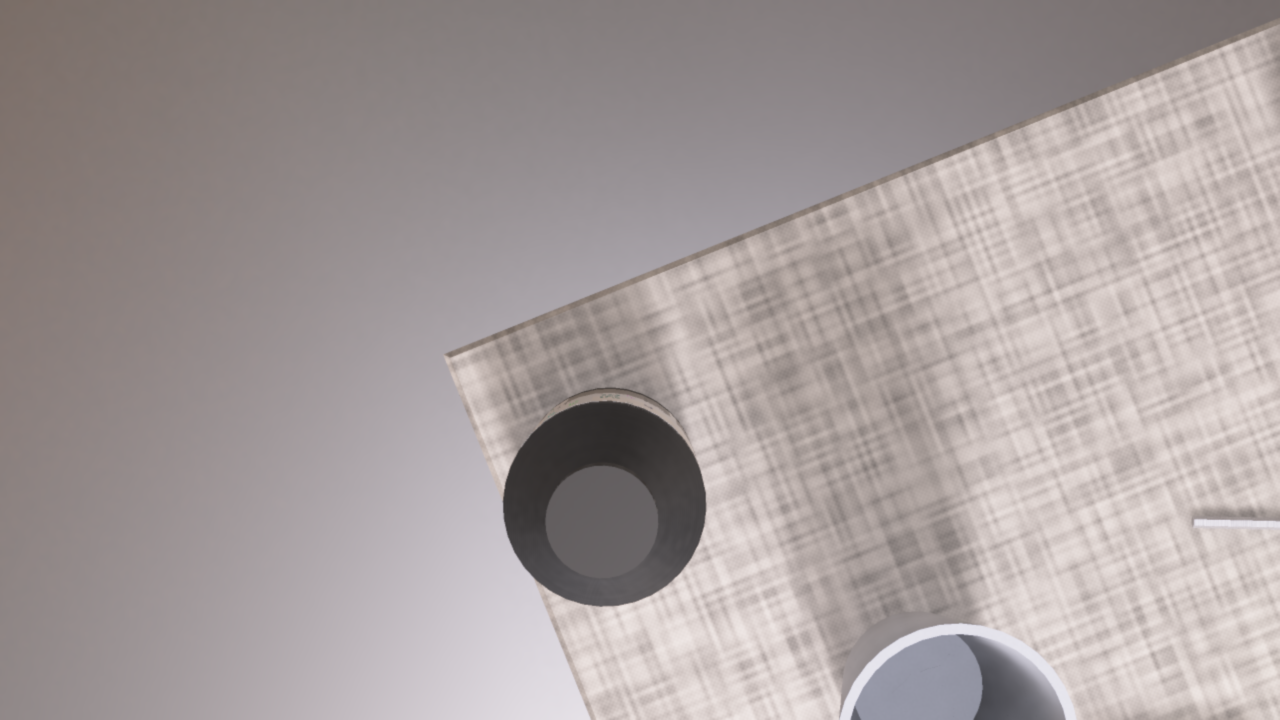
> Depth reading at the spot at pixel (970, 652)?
836 mm
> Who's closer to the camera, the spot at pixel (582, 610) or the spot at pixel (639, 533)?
the spot at pixel (639, 533)
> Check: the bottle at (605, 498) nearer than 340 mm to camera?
no
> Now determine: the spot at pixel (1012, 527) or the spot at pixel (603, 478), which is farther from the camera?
the spot at pixel (1012, 527)
